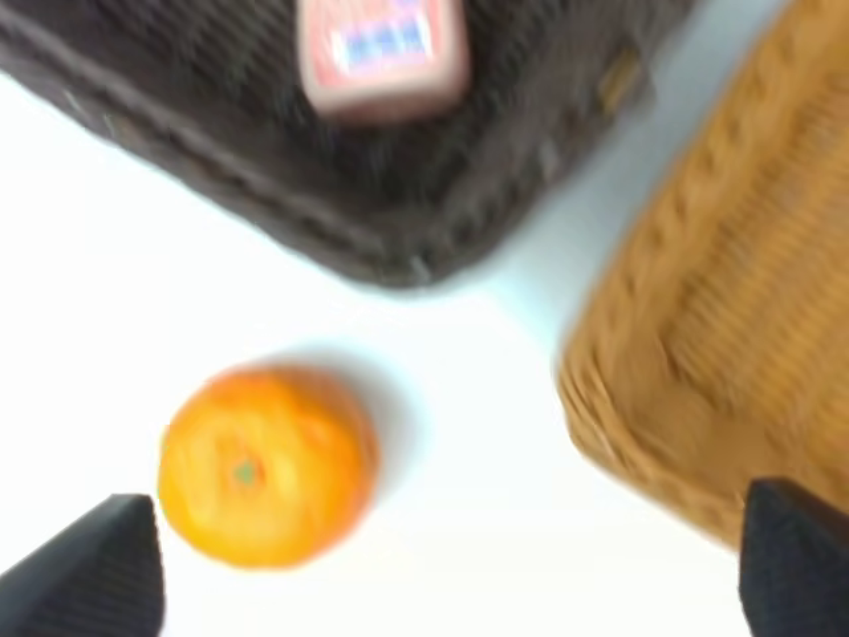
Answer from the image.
Question: What's the vertical misalignment between the gripper heading and the pink bottle at (382,55), seen in the wrist cam? Report lengths in meters.
Answer: Up by 0.06 metres

Question: Does the end effector need a leftward or rightward shift to align with the tangerine at (267,465)?
Answer: Left

Question: The gripper must shift which way to line up with the pink bottle at (382,55), left or right?
Answer: Left

Question: Give me the range from the camera to the pink bottle at (382,55). Report lengths in meters.
Answer: 0.24 metres

Question: How far back from the lens is the tangerine at (267,465)? Report lengths in meters.
Answer: 0.25 metres

